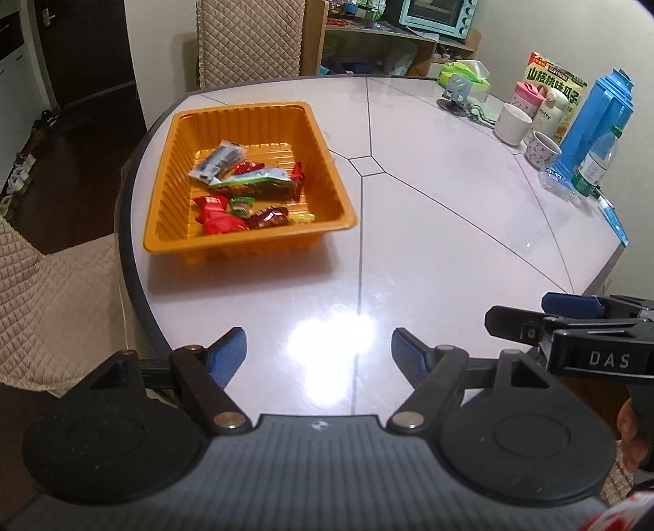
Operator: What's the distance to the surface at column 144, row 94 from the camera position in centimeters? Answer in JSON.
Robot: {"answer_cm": 115}
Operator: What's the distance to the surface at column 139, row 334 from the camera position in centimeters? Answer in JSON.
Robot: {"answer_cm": 28}
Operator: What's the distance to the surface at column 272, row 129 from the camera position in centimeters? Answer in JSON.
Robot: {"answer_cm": 45}
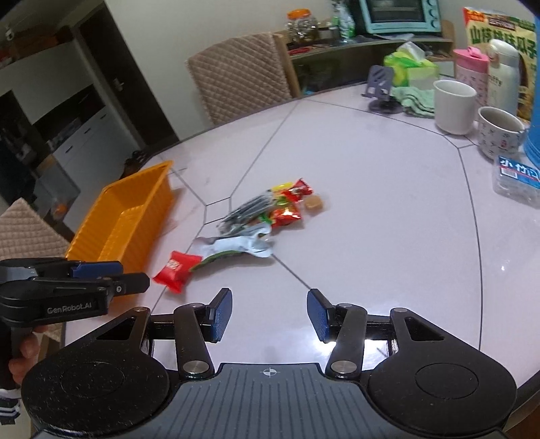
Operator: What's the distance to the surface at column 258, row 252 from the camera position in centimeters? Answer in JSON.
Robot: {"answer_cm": 30}
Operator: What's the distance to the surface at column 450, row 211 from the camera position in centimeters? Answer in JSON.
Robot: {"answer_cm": 26}
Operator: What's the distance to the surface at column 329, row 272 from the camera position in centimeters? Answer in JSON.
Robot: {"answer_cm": 27}
